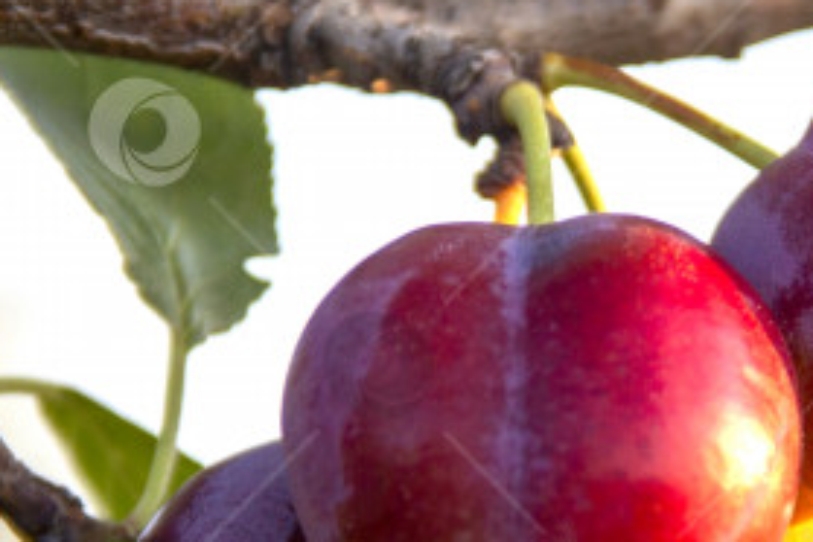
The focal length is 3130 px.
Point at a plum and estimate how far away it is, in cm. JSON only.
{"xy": [546, 453], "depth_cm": 21.8}
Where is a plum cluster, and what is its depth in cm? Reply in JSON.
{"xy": [648, 488], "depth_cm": 21.6}
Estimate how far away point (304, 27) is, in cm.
26.8
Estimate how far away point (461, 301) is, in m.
0.223
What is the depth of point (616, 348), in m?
0.220
